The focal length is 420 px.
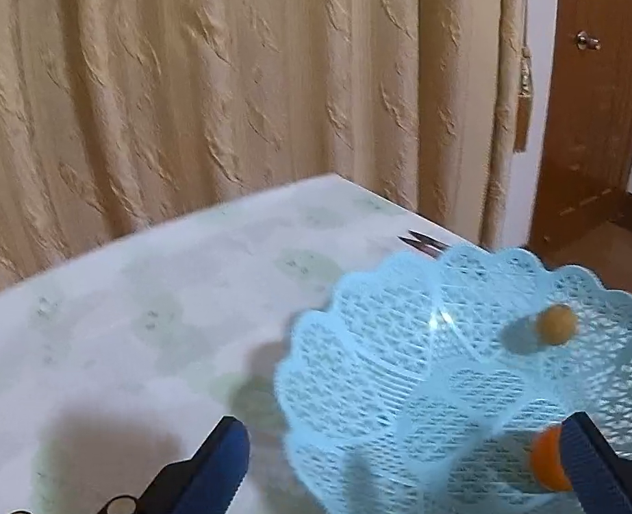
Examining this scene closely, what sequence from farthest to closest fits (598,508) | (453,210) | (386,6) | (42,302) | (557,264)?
1. (557,264)
2. (453,210)
3. (386,6)
4. (42,302)
5. (598,508)

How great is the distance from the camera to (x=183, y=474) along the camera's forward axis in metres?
0.079

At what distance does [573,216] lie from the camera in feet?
5.254

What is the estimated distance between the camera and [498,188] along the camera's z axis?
3.023 ft

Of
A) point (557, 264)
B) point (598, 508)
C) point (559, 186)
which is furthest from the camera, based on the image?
point (557, 264)

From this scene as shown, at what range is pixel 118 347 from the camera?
11.97 inches

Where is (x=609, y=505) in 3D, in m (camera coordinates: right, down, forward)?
(0.058, 0.051, 0.060)

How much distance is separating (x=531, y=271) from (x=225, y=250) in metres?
0.278

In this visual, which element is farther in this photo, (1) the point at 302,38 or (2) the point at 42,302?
(1) the point at 302,38

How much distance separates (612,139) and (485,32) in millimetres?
1282

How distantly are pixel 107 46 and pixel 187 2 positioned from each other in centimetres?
13.3

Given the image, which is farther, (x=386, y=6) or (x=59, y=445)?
(x=386, y=6)

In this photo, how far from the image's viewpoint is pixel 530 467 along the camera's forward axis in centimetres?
17.6

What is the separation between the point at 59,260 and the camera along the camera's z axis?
0.531 meters

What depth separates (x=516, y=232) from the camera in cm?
138.9

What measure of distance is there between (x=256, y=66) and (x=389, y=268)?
0.562 m

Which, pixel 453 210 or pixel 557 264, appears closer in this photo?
pixel 453 210

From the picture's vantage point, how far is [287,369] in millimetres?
194

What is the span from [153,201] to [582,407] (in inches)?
25.87

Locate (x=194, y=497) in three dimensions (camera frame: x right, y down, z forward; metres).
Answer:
(-0.028, 0.049, 0.076)

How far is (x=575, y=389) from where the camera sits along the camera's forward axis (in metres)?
0.209

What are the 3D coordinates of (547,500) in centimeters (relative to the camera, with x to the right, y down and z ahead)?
(10.7, 11.7, 15.6)

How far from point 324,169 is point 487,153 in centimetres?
37.7
